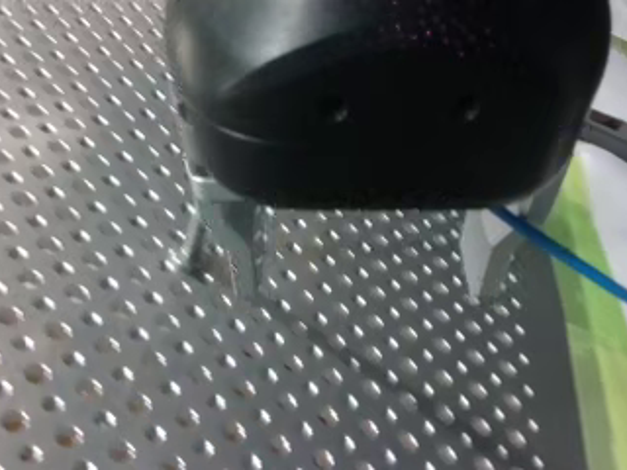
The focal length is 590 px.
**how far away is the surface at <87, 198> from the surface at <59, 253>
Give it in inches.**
About 1.4 in

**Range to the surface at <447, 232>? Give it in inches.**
About 15.0 in

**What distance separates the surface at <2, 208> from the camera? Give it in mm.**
About 277 mm

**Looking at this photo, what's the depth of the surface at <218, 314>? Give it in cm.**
About 28.2 cm

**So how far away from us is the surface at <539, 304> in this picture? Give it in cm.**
About 36.8 cm

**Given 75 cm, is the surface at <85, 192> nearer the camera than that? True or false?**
True

